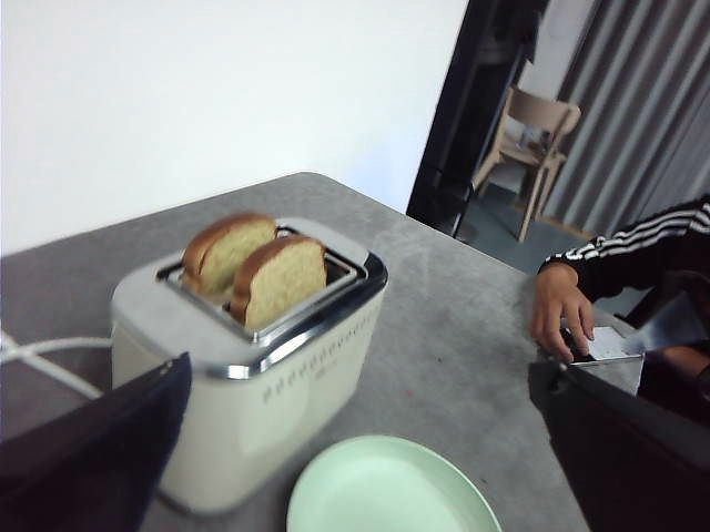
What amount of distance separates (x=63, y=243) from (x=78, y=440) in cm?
76.2

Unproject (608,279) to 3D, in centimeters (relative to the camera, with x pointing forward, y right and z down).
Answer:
(100.1, 48.5, 2.6)

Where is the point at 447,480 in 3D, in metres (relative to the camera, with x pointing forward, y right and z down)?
(0.508, 0.085, 0.216)

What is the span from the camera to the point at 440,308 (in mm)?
812

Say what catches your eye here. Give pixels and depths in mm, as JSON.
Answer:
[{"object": "chair", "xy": [541, 111], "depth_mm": 2842}, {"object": "toaster", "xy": [250, 376], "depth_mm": 366}]

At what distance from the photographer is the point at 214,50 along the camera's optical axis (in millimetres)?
818

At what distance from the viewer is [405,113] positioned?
1.491 metres

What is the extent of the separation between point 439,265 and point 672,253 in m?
0.428

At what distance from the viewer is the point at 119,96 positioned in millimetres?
720

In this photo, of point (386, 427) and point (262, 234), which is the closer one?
point (262, 234)

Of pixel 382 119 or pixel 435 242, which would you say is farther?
pixel 382 119

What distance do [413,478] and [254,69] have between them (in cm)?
73.9

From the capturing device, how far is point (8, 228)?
674 mm

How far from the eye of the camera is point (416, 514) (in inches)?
19.03

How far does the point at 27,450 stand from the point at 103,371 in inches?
20.98

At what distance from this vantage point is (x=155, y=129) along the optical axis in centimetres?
79.5

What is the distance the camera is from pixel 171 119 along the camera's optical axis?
0.812 m

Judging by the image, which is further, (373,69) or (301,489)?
(373,69)
